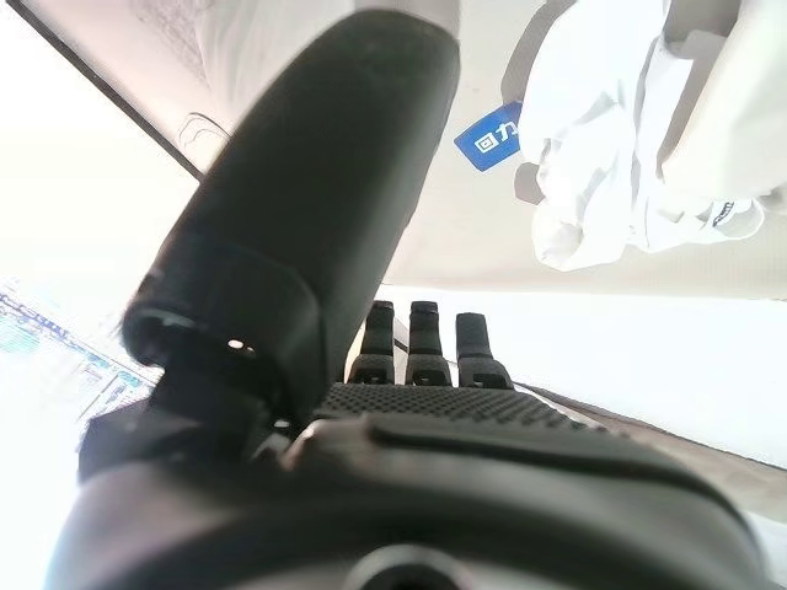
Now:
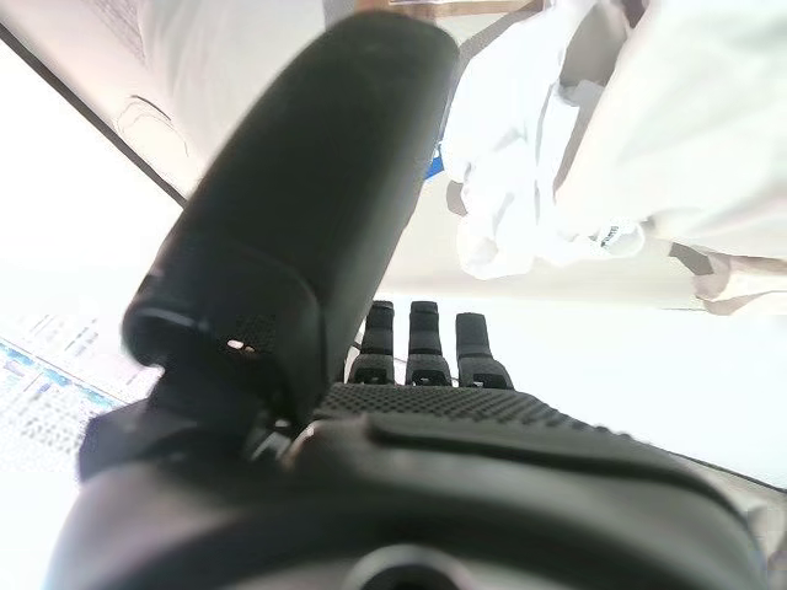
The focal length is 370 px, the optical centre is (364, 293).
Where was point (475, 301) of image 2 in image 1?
[546, 297]
